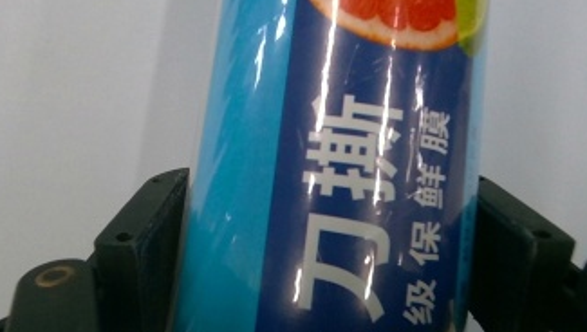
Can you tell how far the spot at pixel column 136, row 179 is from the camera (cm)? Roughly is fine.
Around 12 cm.
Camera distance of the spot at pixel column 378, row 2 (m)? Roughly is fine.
The depth is 0.07 m.
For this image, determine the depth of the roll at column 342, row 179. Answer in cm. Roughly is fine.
That's 6 cm.
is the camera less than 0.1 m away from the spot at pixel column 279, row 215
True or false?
True.
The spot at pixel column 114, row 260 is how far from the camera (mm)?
Roughly 65 mm from the viewpoint.
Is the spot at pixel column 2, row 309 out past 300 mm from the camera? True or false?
False.
